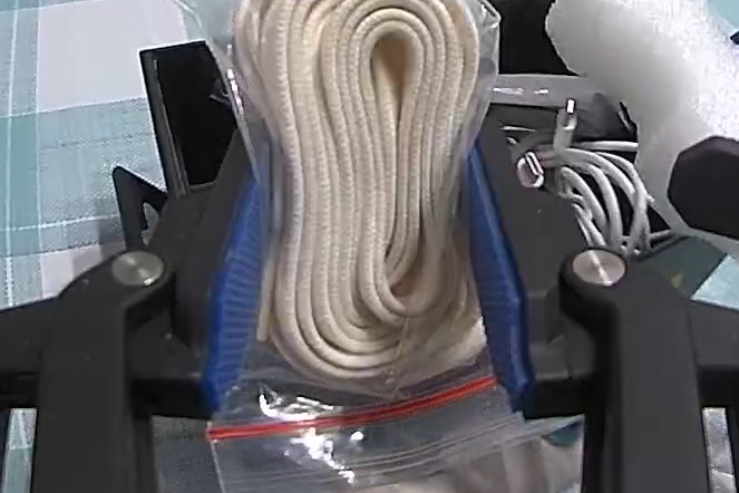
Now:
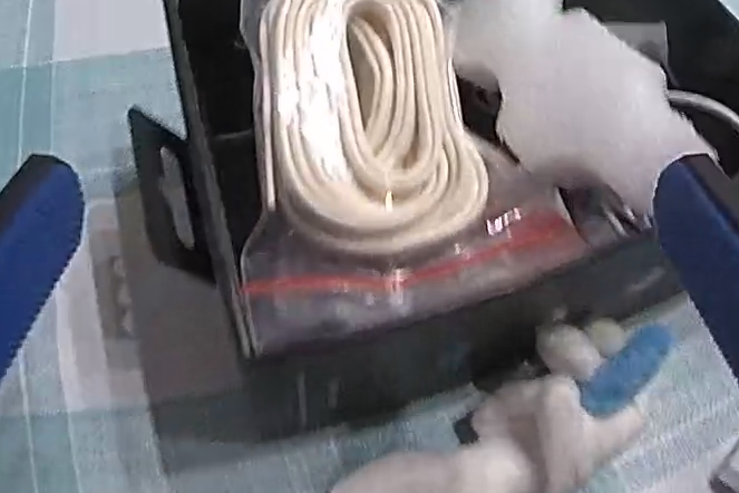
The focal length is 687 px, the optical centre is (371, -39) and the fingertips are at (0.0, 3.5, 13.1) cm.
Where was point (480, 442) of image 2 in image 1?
[448, 474]
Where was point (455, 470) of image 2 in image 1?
out of view
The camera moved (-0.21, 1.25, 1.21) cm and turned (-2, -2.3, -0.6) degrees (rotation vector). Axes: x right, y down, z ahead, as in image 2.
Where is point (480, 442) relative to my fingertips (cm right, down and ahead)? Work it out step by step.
In image 1: (448, 474)
Lens distortion: too large to triangulate
Estimated depth ≈ 14.7 cm
Right of the camera ≈ 2.9 cm
Down from the camera ≈ 12.7 cm
From the fingertips = (right, down, depth) − fingertips = (2.9, 12.7, 14.7) − (0.0, 3.5, 13.1) = (2.9, 9.2, 1.6) cm
Between the fingers? no
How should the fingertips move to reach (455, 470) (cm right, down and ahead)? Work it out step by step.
In image 1: out of view, so can't triangulate
Estimated depth ≈ 13.6 cm
Right of the camera ≈ 2.1 cm
Down from the camera ≈ 12.7 cm
From the fingertips = (right, down, depth) − fingertips = (2.1, 12.7, 13.6) − (0.0, 3.5, 13.1) = (2.1, 9.2, 0.5) cm
Between the fingers? no
